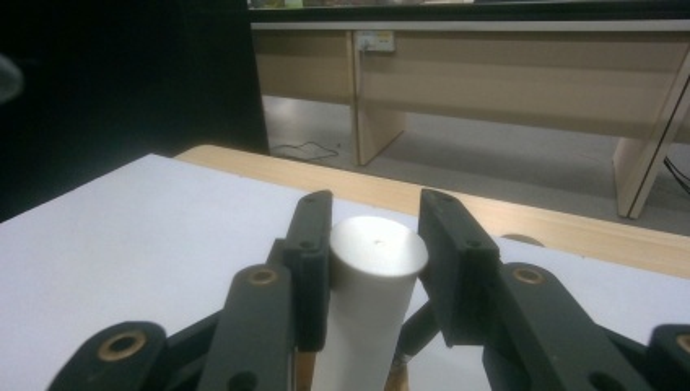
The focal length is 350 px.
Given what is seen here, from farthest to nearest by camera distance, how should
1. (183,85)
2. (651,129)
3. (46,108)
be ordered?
(651,129) > (183,85) > (46,108)

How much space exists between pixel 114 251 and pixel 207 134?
2.933ft

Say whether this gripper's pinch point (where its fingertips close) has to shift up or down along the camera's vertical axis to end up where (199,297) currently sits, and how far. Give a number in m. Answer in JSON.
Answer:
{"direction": "down", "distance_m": 0.077}

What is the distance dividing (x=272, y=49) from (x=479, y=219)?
167.8 centimetres

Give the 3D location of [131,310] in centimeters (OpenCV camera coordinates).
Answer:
(-17.7, 9.4, 29.2)

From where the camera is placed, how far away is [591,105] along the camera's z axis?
131.7 cm

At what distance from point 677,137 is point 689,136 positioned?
0.03m

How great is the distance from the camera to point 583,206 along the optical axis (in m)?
1.52

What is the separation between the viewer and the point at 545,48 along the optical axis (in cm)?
128.7

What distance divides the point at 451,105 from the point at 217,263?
143.0 cm

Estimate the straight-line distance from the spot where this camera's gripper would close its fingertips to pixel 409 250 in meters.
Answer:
0.02

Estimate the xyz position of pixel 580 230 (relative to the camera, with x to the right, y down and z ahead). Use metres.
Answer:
(0.253, 0.036, 0.375)

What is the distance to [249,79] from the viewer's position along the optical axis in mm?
1300

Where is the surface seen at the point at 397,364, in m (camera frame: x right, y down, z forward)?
(0.023, 0.069, 0.146)

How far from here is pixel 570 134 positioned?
7.008 ft

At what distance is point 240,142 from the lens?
4.335ft

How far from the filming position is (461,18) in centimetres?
129.7

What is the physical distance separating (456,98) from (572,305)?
1594 millimetres

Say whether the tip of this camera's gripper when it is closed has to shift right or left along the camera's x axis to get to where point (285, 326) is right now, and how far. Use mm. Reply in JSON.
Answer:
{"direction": "left", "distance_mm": 18}

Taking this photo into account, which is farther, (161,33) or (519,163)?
(519,163)

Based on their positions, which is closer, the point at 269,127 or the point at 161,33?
the point at 161,33

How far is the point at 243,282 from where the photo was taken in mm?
68

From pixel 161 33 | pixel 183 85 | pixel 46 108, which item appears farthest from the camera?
pixel 183 85

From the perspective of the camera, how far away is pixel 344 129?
2.36 meters

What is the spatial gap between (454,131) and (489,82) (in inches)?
33.23

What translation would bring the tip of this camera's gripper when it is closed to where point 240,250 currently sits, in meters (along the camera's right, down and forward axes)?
(-0.112, 0.044, 0.237)

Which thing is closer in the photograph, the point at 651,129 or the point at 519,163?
the point at 651,129
